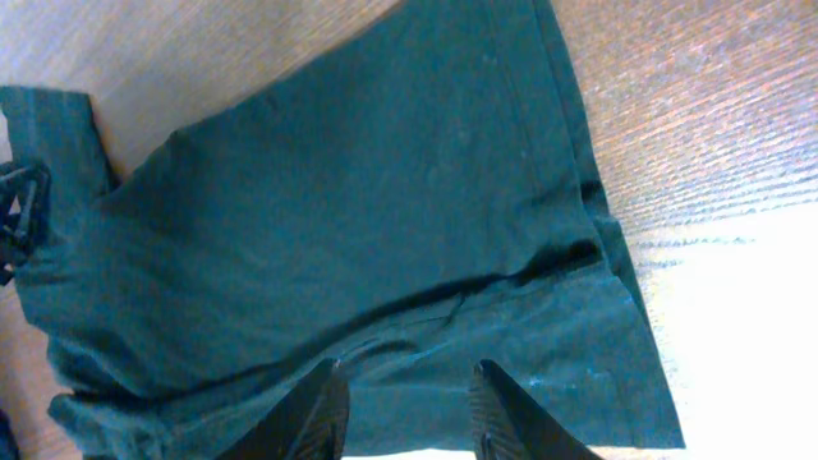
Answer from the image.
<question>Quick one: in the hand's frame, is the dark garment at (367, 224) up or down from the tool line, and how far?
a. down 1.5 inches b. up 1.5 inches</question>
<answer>a</answer>
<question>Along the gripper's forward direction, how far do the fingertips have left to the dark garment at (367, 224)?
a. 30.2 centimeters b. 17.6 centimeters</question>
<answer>b</answer>
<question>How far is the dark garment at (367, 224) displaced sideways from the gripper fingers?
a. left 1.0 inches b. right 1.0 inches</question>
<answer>a</answer>
